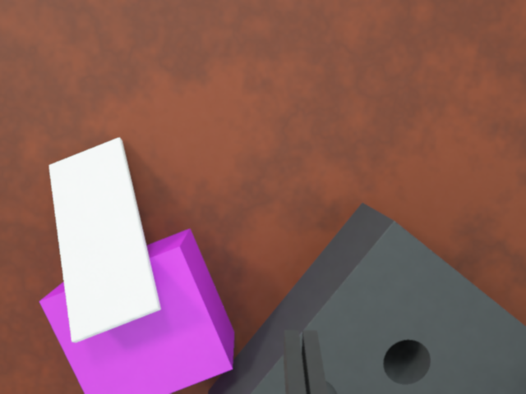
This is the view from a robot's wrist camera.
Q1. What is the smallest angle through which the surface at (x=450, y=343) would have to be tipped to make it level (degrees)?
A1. 0

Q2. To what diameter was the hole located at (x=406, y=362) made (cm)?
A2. 2.3

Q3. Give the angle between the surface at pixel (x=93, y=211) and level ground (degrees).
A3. 35

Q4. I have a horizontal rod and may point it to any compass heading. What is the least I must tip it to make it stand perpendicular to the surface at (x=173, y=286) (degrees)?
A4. 90

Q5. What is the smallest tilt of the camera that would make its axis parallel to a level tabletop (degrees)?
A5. 82

